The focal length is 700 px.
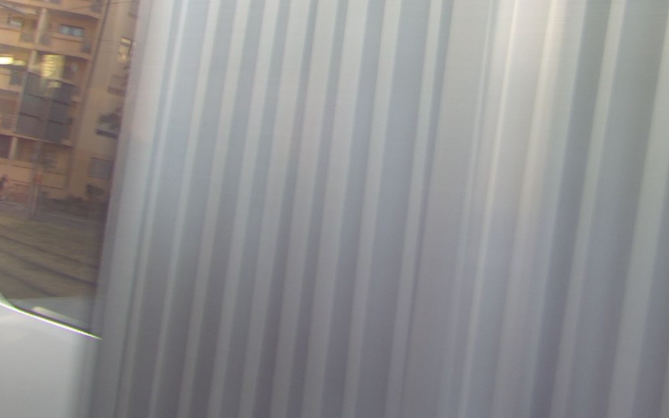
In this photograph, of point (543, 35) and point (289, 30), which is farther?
point (289, 30)

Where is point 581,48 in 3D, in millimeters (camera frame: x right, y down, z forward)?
(353, -220, 977)

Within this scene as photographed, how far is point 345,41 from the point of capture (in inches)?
51.1

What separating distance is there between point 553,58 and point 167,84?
0.66 m

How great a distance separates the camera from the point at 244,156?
132 cm

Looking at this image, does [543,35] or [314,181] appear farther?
[314,181]

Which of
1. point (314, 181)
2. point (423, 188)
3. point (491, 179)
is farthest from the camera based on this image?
point (314, 181)

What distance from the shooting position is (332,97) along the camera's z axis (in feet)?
4.35

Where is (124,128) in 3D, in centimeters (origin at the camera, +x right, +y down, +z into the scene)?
(-39, -15, 135)

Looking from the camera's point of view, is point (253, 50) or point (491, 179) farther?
point (253, 50)

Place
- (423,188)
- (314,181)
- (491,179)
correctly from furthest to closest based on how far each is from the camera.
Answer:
1. (314,181)
2. (423,188)
3. (491,179)

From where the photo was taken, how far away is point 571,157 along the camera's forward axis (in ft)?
3.38

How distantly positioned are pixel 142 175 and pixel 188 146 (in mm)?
130

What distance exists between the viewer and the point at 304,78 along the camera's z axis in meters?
1.34

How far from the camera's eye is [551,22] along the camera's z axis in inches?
40.2

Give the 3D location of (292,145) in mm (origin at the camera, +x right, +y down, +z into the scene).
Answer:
(-75, -111, 1291)

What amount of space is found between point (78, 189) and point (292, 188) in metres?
0.51

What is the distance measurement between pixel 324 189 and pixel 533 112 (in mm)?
378

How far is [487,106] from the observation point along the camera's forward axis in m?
1.06

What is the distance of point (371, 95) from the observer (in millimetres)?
1193

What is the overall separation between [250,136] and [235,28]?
0.21m

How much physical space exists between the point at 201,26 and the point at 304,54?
21cm

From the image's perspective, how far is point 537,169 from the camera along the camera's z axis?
3.37ft
